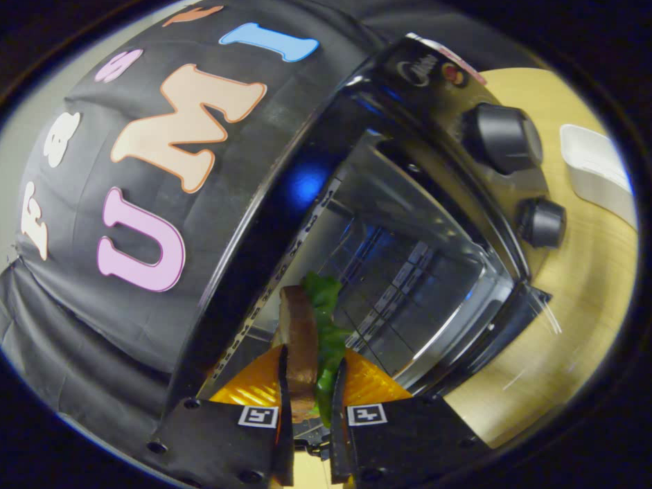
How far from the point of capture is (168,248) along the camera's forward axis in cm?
47.9

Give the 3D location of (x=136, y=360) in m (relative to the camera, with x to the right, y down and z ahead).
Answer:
(-0.691, 0.482, 0.496)

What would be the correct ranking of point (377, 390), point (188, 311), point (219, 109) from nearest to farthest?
1. point (377, 390)
2. point (219, 109)
3. point (188, 311)

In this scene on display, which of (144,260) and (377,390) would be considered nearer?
(377,390)

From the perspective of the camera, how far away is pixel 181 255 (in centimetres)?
49.7

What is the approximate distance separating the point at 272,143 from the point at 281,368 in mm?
542

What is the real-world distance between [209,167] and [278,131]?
0.196 meters

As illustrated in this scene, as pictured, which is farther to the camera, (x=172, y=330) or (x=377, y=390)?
(x=172, y=330)

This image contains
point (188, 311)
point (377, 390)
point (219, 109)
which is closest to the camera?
point (377, 390)

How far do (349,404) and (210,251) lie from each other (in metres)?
0.541

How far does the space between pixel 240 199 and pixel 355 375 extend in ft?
1.664

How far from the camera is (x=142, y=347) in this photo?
522mm

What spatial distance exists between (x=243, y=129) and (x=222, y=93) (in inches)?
5.80

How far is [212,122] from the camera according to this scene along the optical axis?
1.404 feet

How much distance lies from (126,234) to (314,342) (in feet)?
2.025

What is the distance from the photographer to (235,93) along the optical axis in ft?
1.377

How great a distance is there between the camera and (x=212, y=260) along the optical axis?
20.69 inches

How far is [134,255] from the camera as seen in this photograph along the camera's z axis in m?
0.450

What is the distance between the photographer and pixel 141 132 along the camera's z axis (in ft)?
1.176

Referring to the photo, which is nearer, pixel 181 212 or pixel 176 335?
pixel 181 212

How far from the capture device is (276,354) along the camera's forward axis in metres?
0.109

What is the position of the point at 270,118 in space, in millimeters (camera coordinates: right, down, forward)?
(-130, -363, 470)

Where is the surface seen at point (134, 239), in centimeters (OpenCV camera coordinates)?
(-50.2, -2.2, 44.0)
